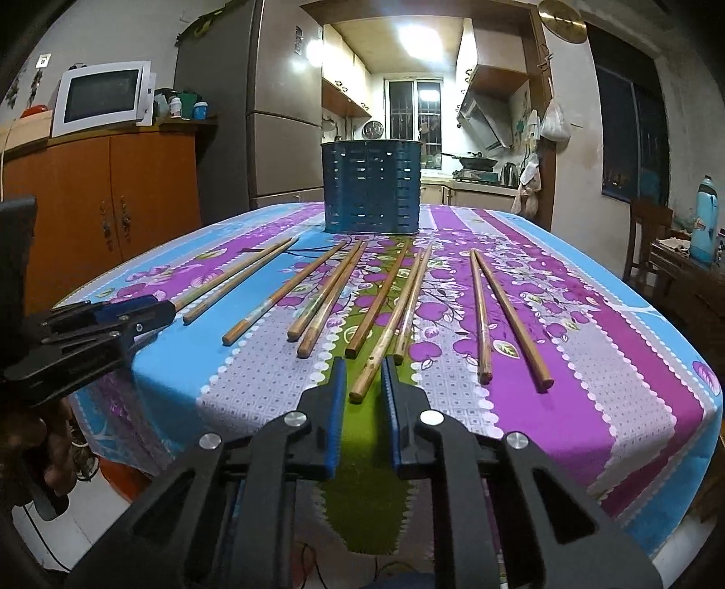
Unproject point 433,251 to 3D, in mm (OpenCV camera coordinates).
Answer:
(83, -58, 323)

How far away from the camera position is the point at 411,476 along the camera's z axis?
0.066 metres

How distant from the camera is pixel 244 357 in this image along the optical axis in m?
0.146

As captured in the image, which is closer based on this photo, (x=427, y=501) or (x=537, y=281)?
(x=427, y=501)

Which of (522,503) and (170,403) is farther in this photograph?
(170,403)

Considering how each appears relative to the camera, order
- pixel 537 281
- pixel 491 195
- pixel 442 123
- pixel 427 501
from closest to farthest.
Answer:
1. pixel 427 501
2. pixel 537 281
3. pixel 491 195
4. pixel 442 123

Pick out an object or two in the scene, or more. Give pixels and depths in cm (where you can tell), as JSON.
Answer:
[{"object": "orange cabinet", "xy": [103, 204]}, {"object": "microwave", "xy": [101, 97]}, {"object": "chopstick", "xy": [385, 340], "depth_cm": 15.1}]

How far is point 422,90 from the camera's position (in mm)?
2896

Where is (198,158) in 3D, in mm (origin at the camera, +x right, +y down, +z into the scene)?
(-744, -637, 972)

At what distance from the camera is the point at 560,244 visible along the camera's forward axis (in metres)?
0.404

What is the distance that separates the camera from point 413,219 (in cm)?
39.4

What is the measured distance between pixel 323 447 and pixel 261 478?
2.2 centimetres

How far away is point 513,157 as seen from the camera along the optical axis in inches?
72.16

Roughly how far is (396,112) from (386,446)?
3.991m

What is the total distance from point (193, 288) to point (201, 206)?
107.9 cm

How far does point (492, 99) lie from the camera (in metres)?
1.731

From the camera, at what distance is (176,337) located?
16.1 centimetres

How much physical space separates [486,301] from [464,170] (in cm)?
226.5
